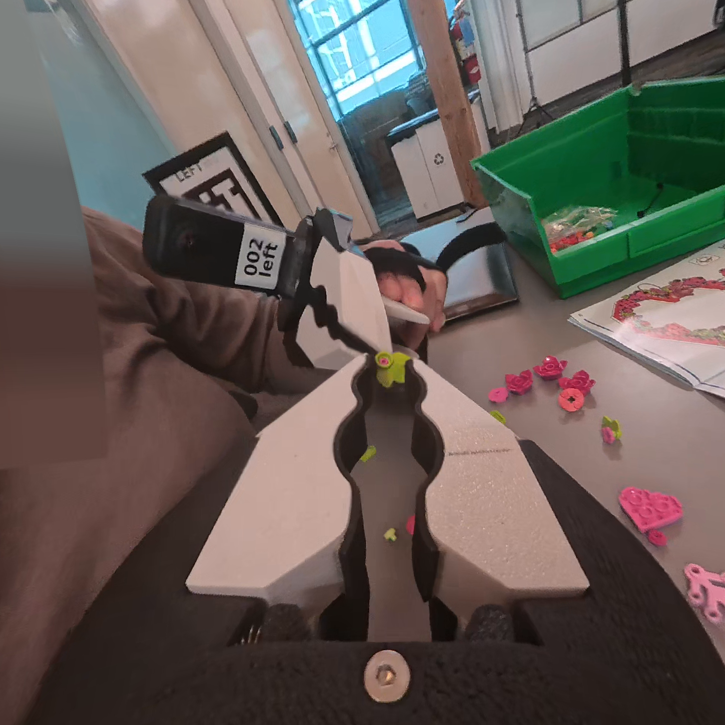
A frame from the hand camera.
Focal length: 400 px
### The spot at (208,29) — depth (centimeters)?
281.1 cm

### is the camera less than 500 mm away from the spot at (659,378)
yes

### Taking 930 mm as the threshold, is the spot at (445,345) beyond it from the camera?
no

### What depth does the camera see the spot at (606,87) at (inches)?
192.5 in

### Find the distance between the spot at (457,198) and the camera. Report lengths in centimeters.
385.7 cm

